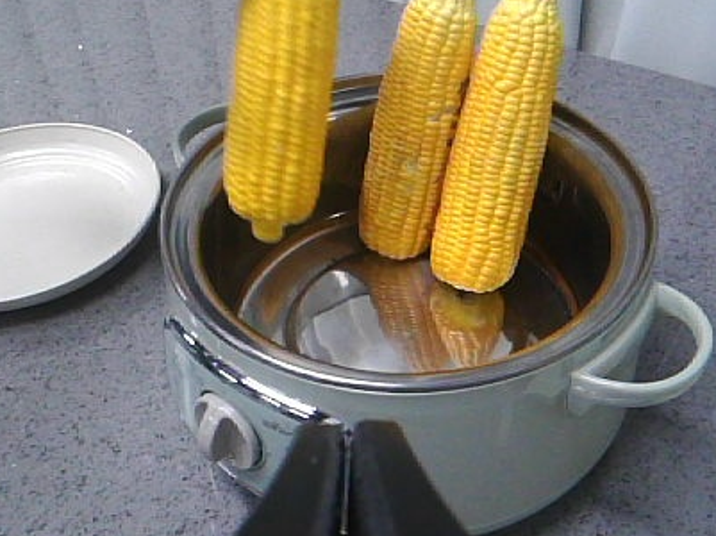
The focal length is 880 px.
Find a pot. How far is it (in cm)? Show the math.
Pixel: (506, 385)
Endpoints: (164, 266), (712, 346)
Apparent span = √((712 − 164)² + (346 − 266)²) = 554 px
Actual span ≈ 24.0 cm
Distance = focal length × actual span ÷ apparent span = 880 × 24.0 ÷ 554 = 38.1 cm
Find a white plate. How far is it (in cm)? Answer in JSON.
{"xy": [22, 213], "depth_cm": 64.8}
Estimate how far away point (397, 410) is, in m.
0.352
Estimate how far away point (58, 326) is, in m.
0.565
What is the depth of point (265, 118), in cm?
34.2
